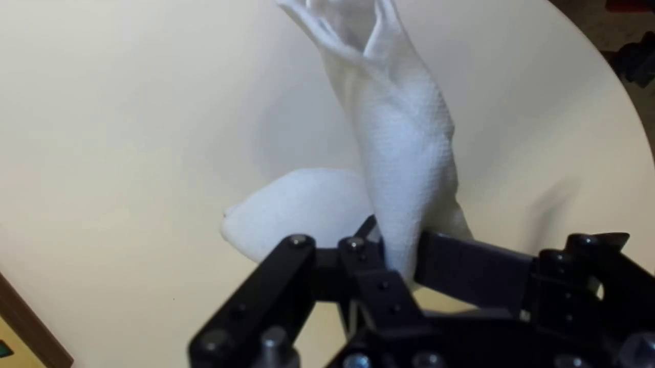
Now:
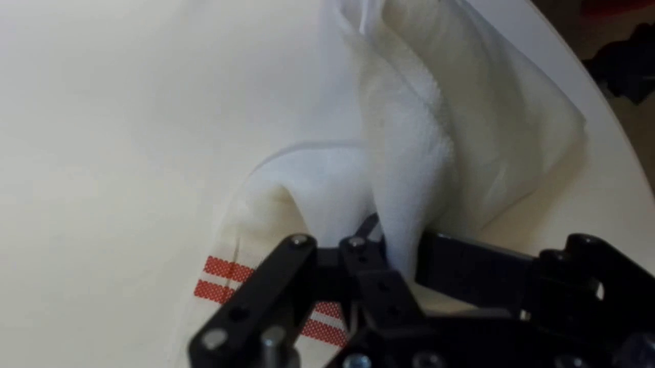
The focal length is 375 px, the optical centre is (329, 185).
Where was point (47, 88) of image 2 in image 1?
[321, 120]
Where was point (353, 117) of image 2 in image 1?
[488, 125]
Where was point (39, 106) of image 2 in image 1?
[316, 130]
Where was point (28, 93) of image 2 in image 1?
[311, 123]
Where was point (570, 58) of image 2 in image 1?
[611, 83]
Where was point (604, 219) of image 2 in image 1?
[623, 171]
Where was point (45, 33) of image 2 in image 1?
[324, 91]
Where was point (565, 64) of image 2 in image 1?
[608, 86]
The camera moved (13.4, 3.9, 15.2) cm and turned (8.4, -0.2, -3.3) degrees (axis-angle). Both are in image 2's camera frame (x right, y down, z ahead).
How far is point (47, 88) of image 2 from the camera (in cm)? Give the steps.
Match in image 1: (321, 120)
Lens distortion: small
Without the rotation = (321, 120) rotated by (-8.4, 0.2, 3.3) degrees = (325, 175)
Parallax in x = 325 - 47 = 278 px
Pixels from centre = 325 - 329 = -4 px
Depth = (focal length · move right - pixels from centre · move ahead) / parallax = (375 · 13.4 - (-4) · 15.2) / 278 = (5025 - (-60.8)) / 278 = 5085.8 / 278 = 18.3 cm
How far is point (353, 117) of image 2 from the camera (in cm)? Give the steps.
Match in image 1: (488, 125)
Lens distortion: small
Without the rotation = (488, 125) rotated by (-8.4, 0.2, 3.3) degrees = (489, 190)
Parallax in x = 489 - 353 = 136 px
Pixels from centre = 489 - 329 = 160 px
Depth = (focal length · move right - pixels from centre · move ahead) / parallax = (375 · 13.4 - 160 · 15.2) / 136 = (5025 - 2432) / 136 = 2593 / 136 = 19.1 cm
